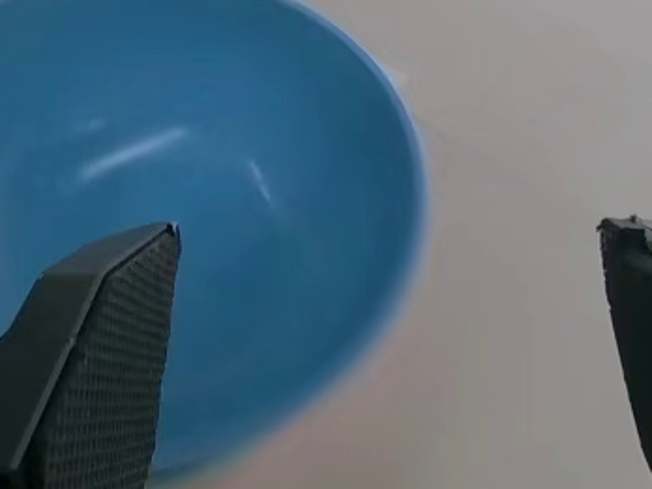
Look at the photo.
- What depth would a depth sensor at the camera report for the spot at (287, 145)? I need it in millimeters. A rough figure will do. Answer in JSON.
- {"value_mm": 225}
- I'd like to know which is nearer the camera: the spot at (504, 70) or the spot at (118, 362). Answer in JSON.
- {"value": "spot at (118, 362)"}
- How far would I have to move to get from the spot at (150, 381) to the spot at (118, 362) in a straight line? I need it in millimeters. A rough figure will do. Answer in JSON.
- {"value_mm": 15}
- Work out which of the spot at (47, 347) and the spot at (624, 23) is closer to the camera. Answer in JSON.
- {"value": "spot at (47, 347)"}
- depth of the spot at (188, 154)
I need it in millimeters. A rough figure will do. Answer in JSON.
- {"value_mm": 229}
- please estimate depth for the spot at (150, 381)
I need it in millimeters. A rough figure will do. Answer in JSON.
- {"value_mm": 92}
- Between the spot at (287, 145) and the spot at (504, 70), how far is it? I need it in millimeters. A rough figure will do. Answer in JSON.
- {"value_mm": 240}
